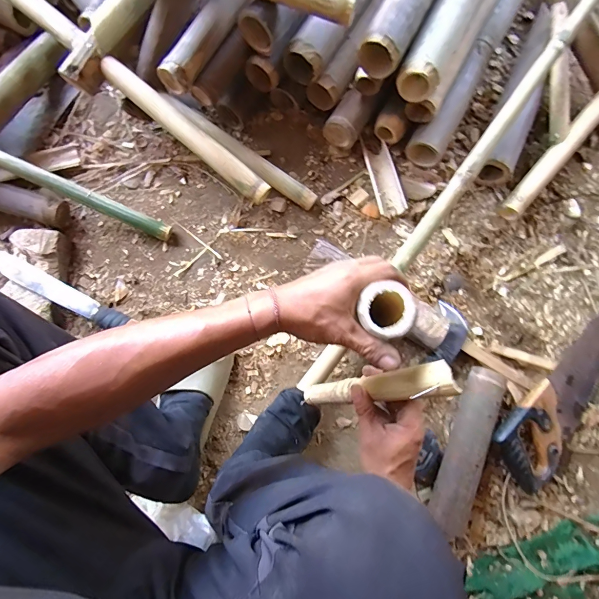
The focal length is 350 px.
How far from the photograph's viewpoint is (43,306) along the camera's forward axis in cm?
63.7

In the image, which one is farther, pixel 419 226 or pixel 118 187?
pixel 118 187

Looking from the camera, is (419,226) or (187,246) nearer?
(419,226)

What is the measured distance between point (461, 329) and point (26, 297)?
789 mm

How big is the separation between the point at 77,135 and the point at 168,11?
31.6 cm

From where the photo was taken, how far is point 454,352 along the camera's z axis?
611 millimetres

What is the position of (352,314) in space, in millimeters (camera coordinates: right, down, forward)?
(48, 14, 318)

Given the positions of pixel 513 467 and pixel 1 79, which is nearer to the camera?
pixel 513 467

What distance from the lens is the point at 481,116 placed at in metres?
0.740

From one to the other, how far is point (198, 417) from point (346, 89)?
66.7cm

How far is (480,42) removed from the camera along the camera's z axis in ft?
2.275

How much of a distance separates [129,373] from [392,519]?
215 millimetres

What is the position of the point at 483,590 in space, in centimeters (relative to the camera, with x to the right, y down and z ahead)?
(28.9, 45.7, 55.2)

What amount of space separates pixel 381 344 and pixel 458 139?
618 mm

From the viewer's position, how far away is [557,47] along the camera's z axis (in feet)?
2.030

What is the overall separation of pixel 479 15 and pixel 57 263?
3.022ft

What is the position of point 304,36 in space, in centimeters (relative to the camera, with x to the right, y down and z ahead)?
(0.9, -45.1, 60.0)

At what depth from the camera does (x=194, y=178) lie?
719 mm

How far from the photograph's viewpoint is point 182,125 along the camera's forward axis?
0.587 meters

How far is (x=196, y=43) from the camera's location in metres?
0.559

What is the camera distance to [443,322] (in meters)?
0.599
